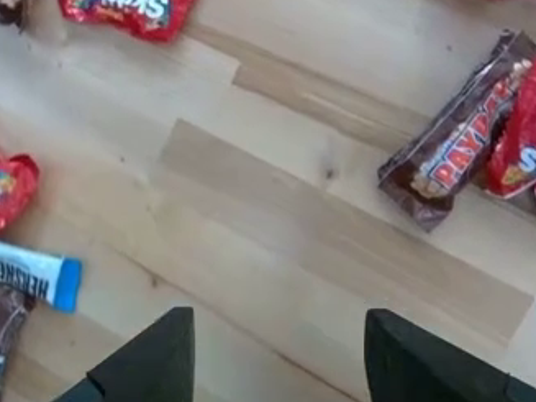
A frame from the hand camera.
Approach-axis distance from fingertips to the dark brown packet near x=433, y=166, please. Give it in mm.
Approx. 165 millimetres.
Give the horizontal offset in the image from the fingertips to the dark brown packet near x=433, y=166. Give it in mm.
Around 84 millimetres right.
